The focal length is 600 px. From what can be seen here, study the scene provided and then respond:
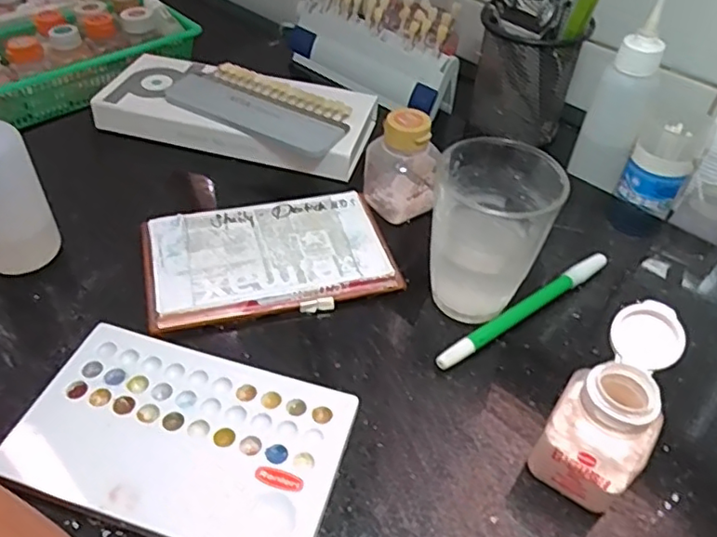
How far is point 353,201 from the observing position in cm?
41.8

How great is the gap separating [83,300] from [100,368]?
0.210ft

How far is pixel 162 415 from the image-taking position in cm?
29.5

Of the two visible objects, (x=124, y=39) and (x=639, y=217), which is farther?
(x=124, y=39)

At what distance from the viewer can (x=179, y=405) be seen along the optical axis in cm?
30.0

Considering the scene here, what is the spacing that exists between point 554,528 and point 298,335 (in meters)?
0.163

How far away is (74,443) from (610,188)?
0.410 metres

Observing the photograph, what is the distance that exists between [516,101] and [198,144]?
27.2 centimetres

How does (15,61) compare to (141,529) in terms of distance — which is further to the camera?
(15,61)

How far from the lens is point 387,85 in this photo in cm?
52.2

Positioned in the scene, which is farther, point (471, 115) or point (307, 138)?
point (471, 115)

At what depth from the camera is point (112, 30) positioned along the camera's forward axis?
0.626 m

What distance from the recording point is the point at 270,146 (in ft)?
1.440

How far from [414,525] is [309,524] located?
0.050 meters

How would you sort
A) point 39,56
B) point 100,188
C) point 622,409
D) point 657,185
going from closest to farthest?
point 622,409, point 100,188, point 657,185, point 39,56

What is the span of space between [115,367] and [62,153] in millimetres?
152

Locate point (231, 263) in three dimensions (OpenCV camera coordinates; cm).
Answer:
(-7.9, -0.3, 36.8)

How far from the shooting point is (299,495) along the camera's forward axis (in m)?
0.271

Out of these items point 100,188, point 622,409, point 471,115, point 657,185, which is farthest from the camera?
point 471,115

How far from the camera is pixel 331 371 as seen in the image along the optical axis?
1.085 feet

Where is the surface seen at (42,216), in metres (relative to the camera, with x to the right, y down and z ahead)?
(-0.195, -0.032, 0.361)

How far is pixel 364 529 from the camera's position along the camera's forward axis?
27.3 centimetres

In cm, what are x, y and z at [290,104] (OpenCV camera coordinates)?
(-5.4, -13.0, 47.2)
